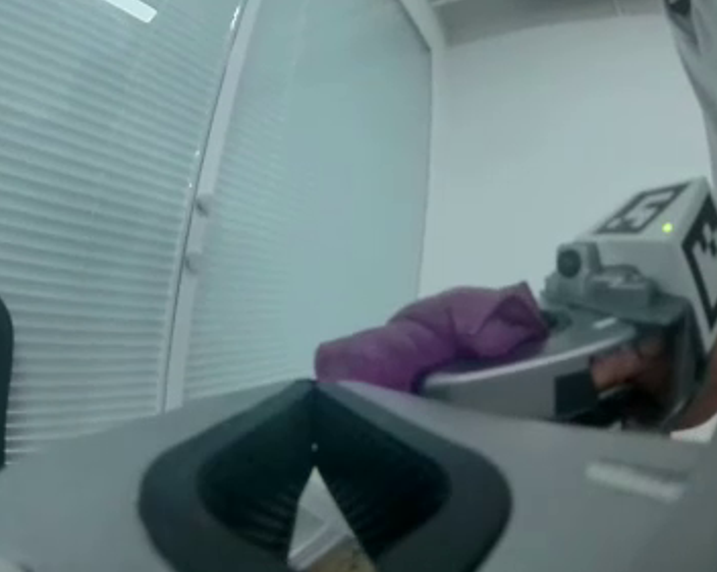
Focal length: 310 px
Tell me if the cloth at (x=438, y=334) is farther away than pixel (x=159, y=294). Answer in JSON.

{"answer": false}

In this picture, how far from the camera is pixel (x=298, y=473) in millimeters? Answer in JSON.

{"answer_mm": 99}

Work out how far pixel (x=280, y=355) is from the camera's viewpoint. (in millimeters) Answer in JSON.

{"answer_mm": 758}

Find the distance between pixel (x=518, y=127) and the camera. (in millimeters) Answer in JSON.

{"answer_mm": 1377}

Q: distance between pixel (x=518, y=127) and pixel (x=278, y=292) in millimeters? Answer in JSON.

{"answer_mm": 1446}

quick q: pixel (x=465, y=269) farther from cam than pixel (x=278, y=292)? Answer in JSON.

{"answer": true}

Estimate the distance from the camera to pixel (x=298, y=167). (in millimeters) Answer in JSON.

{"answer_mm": 721}

